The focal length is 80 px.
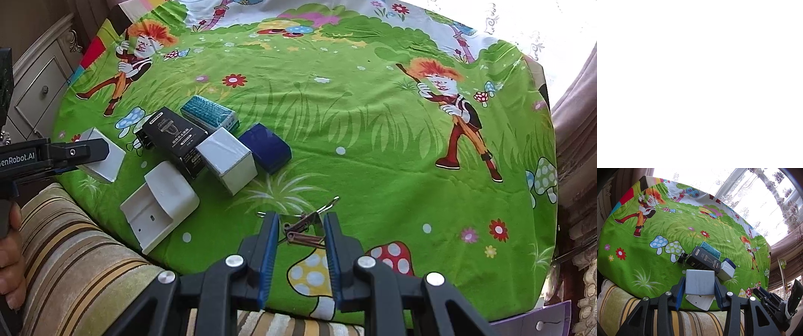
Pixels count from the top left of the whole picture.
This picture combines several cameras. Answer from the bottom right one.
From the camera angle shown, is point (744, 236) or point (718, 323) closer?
point (718, 323)

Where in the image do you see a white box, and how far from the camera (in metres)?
[700,282], 0.100 metres

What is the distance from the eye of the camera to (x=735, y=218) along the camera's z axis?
513 millimetres

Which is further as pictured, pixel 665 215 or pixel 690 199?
pixel 690 199

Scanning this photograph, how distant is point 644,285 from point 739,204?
2.533 feet

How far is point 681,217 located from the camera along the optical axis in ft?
0.94

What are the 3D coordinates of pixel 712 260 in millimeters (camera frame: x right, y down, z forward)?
(34, 8, 201)

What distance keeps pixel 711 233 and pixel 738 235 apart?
23.0 centimetres

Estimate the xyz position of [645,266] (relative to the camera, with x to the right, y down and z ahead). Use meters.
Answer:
(-0.125, 0.022, 0.158)

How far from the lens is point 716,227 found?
1.182ft

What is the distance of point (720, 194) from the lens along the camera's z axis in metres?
0.48

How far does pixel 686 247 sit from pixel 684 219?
0.439 ft

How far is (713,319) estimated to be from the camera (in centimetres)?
13.2

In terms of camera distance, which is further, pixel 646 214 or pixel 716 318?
pixel 646 214

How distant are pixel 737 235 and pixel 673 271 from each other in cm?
42.7

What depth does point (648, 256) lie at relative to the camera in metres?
0.17

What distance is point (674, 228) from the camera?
0.25m

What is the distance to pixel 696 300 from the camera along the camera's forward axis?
0.17m
